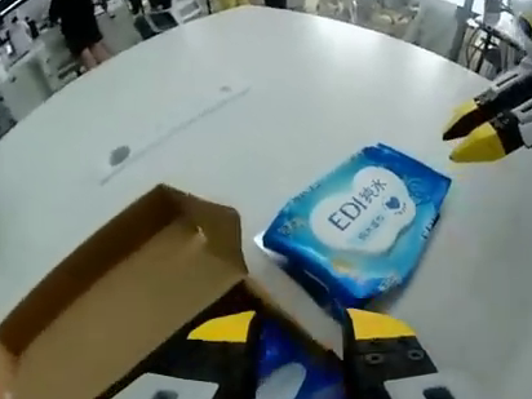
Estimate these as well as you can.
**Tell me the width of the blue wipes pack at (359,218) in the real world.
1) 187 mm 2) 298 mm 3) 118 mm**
3)

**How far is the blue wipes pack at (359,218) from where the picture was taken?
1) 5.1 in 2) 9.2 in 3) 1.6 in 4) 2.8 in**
2)

